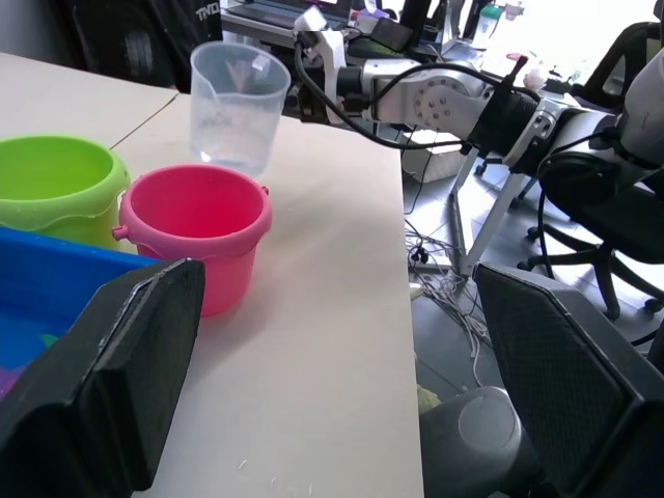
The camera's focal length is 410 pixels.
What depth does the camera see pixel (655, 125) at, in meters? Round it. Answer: 0.29 meters
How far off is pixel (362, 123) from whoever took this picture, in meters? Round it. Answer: 0.47 meters
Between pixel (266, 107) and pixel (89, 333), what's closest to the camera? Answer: pixel (89, 333)
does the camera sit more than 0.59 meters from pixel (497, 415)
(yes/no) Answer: no
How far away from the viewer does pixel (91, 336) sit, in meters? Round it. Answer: 0.06 meters
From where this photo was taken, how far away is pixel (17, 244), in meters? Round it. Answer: 0.27 meters
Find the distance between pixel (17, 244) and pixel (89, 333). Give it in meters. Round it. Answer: 0.28 meters
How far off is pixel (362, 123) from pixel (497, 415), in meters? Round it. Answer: 0.34 meters
